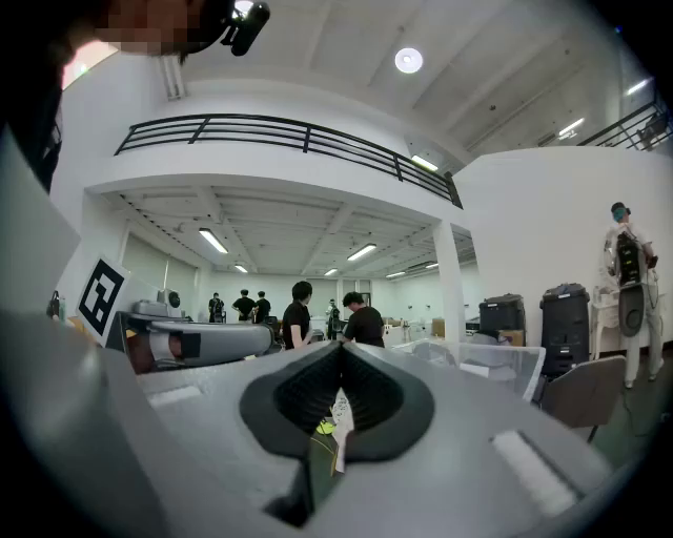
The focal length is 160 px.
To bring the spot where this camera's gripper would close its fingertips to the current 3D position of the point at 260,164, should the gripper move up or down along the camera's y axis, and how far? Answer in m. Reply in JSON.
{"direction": "up", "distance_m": 1.092}

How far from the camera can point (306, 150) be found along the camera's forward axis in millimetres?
1809

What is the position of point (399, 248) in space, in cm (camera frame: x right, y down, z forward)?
(151.0, -39.9, 392.5)

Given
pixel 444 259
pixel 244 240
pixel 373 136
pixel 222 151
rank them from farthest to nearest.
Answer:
1. pixel 244 240
2. pixel 373 136
3. pixel 444 259
4. pixel 222 151

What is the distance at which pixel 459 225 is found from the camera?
96.23 inches

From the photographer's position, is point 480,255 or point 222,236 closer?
point 480,255

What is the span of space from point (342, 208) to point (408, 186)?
105.3 cm

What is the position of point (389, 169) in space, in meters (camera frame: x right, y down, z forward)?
(0.836, -1.603, 2.400)

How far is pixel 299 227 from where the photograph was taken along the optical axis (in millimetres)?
2945

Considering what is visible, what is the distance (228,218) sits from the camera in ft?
7.985

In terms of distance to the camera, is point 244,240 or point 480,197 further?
point 244,240

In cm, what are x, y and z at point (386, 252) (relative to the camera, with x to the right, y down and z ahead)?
(131.6, -32.2, 441.4)

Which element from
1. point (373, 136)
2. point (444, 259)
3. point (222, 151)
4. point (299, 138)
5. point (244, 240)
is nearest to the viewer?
point (222, 151)

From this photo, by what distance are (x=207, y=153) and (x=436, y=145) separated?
5083mm

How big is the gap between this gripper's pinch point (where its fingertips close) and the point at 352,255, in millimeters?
3772

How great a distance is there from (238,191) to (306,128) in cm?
139.4

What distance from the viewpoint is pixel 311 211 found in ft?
8.138

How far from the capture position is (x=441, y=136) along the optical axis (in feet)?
11.689

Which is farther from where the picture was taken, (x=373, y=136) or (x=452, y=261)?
(x=373, y=136)

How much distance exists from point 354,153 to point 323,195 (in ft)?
3.362

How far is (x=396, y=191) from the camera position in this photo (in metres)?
1.990

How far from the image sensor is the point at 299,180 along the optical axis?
1508 millimetres

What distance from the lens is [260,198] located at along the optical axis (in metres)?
2.035

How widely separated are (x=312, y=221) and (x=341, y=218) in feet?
2.138

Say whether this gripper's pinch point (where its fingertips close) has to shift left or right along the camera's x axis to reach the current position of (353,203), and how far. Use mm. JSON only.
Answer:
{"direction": "right", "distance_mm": 177}

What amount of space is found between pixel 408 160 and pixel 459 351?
3224mm

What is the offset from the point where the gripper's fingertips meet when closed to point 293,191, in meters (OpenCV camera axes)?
(-0.513, -0.863, 1.543)
